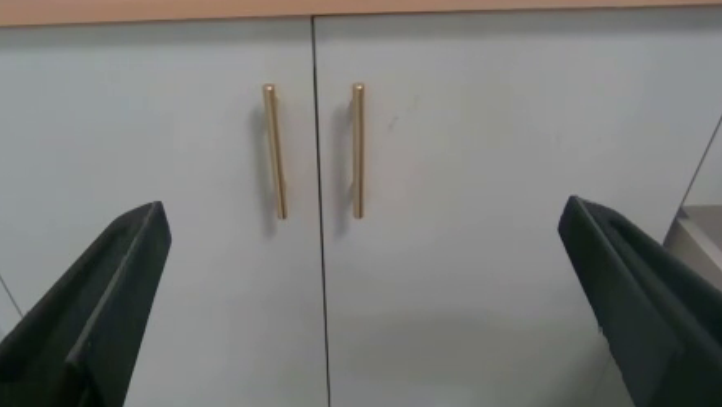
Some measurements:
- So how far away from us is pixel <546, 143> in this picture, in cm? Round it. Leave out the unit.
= 56
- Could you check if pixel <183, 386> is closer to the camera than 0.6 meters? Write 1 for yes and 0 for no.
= 0
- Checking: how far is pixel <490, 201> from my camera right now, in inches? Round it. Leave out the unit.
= 23
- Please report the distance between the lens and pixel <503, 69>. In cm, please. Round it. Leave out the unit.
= 51
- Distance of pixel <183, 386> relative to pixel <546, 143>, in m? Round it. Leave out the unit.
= 0.60
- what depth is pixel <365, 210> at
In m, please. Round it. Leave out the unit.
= 0.59
